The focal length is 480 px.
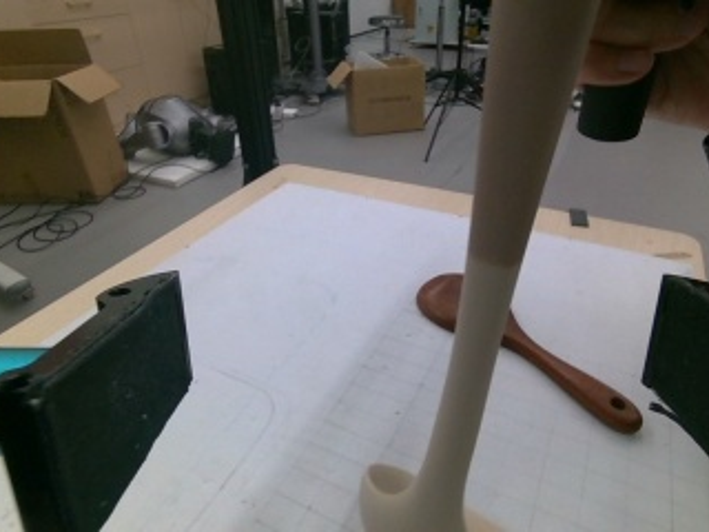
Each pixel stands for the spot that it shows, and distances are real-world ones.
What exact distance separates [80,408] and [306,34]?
4.04 meters

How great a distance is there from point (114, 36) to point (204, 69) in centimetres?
67.8

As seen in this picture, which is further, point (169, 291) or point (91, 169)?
point (91, 169)

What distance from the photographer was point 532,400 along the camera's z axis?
34.3cm

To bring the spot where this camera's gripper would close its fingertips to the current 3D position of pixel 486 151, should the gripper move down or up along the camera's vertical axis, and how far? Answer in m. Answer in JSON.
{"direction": "up", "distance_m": 0.033}

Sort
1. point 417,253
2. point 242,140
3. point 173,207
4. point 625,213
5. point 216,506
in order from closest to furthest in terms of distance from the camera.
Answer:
point 216,506
point 417,253
point 242,140
point 625,213
point 173,207

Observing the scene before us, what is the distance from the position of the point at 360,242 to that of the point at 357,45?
14.373ft

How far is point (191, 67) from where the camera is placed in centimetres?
318.5

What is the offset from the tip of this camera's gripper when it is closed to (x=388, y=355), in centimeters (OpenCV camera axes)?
(1.5, 6.5, 27.4)

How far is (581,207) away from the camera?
197.7 centimetres

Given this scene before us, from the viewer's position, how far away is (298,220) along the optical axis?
59.1 cm

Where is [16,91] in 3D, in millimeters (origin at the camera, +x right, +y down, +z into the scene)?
(-1277, -658, 1838)

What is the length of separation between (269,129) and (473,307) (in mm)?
1459

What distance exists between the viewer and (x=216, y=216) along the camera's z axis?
0.61m

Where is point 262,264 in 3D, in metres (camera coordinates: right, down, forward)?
(-0.096, -0.001, 0.509)

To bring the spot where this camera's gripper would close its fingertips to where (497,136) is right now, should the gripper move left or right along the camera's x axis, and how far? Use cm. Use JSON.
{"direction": "right", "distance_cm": 1.8}

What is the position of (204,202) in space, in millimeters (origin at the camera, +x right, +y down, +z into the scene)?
(-654, -277, 2123)

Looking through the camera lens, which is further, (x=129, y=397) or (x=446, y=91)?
(x=446, y=91)

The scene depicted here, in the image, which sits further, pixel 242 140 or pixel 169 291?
pixel 242 140

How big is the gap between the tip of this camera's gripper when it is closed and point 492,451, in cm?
24.0

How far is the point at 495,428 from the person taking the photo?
12.76 inches

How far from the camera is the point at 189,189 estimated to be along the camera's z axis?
2229 mm

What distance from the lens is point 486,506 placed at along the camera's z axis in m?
0.28

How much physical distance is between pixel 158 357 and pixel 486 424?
293 mm

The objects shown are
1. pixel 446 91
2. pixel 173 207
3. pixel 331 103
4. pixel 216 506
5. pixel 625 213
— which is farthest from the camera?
pixel 331 103

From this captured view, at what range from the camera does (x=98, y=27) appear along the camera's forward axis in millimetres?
2597

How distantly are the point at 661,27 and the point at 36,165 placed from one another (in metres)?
2.43
